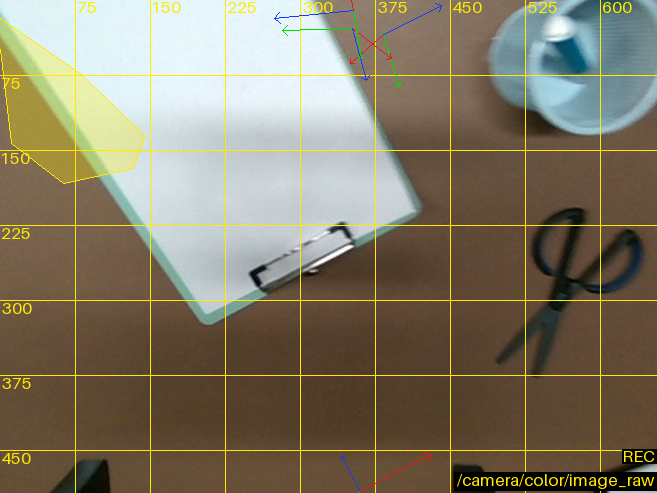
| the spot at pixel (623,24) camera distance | 0.40 meters |
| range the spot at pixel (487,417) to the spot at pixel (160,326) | 0.32 meters |
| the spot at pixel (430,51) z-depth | 0.46 meters |
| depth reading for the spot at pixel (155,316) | 0.53 meters |
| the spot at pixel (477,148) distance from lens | 0.48 meters |
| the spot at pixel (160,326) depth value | 0.53 meters |
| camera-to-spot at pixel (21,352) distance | 0.53 meters |
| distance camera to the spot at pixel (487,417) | 0.56 meters |
